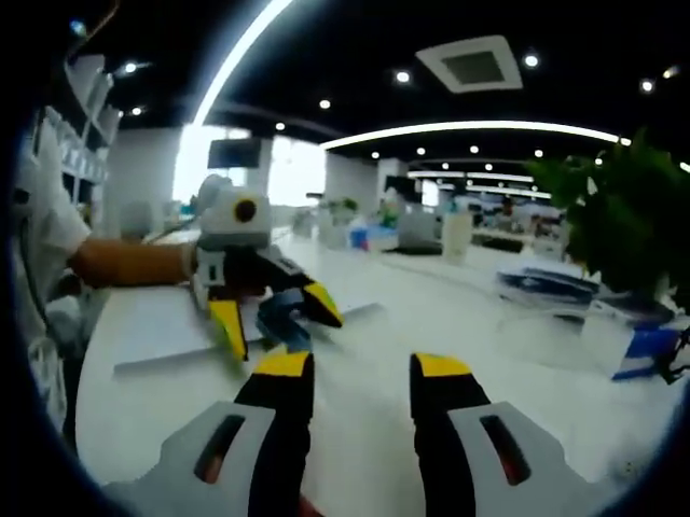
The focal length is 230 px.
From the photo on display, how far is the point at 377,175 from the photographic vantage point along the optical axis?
6041mm

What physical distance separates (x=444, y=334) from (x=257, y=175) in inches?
192.24

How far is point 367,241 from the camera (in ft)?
2.072

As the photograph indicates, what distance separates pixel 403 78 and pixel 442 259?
8.857ft

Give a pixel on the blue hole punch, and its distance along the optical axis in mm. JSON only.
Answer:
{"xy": [278, 315], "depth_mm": 162}

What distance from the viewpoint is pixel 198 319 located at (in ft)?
0.618

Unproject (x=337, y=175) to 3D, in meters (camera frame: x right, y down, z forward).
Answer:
(-0.490, -1.910, 5.557)

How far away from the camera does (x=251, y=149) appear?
202.5 centimetres

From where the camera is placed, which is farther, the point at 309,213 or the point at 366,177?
the point at 366,177

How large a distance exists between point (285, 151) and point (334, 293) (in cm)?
510.3

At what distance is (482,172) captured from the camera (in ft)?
15.711

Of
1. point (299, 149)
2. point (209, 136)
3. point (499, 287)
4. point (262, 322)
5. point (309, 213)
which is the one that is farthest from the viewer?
point (299, 149)

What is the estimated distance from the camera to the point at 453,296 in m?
0.316

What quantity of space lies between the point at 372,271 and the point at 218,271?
30.4 centimetres

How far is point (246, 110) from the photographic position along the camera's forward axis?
3.175 meters

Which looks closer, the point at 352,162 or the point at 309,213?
the point at 309,213

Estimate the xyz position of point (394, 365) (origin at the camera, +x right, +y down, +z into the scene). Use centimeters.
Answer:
(2.8, 8.9, 16.0)

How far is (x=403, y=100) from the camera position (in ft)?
10.313

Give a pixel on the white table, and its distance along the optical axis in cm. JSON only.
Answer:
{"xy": [518, 355], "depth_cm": 15.6}
